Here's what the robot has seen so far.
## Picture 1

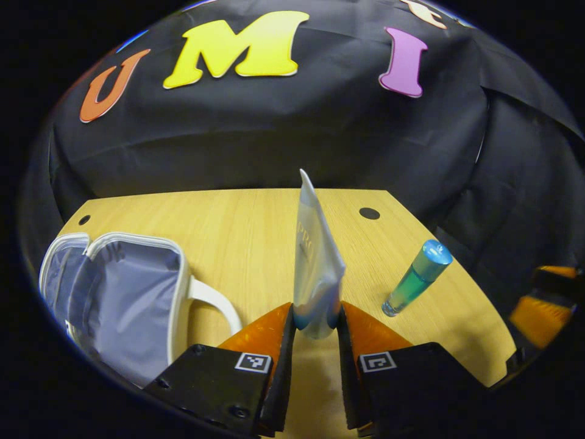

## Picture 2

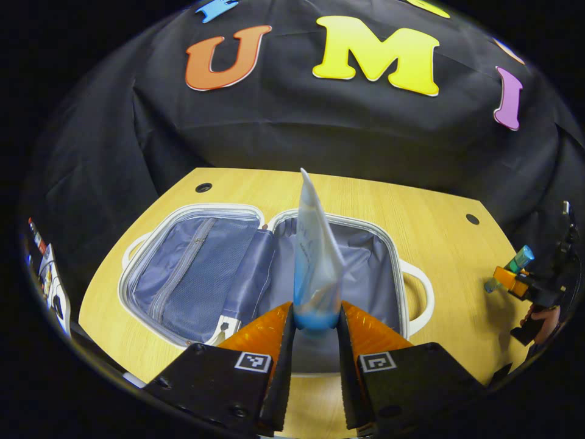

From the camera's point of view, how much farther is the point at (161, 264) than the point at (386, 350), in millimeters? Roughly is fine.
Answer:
213
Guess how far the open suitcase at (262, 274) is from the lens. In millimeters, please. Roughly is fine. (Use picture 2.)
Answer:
251
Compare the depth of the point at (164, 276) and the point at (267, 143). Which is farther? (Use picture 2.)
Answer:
point at (267, 143)
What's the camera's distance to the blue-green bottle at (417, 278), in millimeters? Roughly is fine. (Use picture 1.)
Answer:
161
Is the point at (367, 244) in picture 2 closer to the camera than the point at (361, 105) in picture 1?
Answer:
yes
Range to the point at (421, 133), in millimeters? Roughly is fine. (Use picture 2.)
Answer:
400
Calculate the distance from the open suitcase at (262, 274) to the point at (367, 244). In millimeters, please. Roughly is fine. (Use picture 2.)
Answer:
193
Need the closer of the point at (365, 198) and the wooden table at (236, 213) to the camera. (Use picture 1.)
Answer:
wooden table at (236, 213)
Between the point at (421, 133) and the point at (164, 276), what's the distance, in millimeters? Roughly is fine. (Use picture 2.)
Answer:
702
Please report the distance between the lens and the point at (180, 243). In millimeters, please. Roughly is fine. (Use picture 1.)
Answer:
329
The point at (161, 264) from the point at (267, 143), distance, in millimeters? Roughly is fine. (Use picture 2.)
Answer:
473
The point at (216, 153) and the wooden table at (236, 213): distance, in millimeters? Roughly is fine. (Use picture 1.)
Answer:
190
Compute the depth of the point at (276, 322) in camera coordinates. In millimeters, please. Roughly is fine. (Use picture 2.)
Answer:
106
